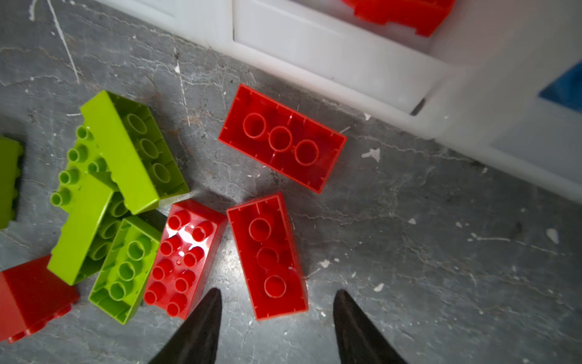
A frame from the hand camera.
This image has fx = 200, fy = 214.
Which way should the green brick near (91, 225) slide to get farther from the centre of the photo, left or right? left
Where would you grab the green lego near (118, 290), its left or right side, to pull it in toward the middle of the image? right
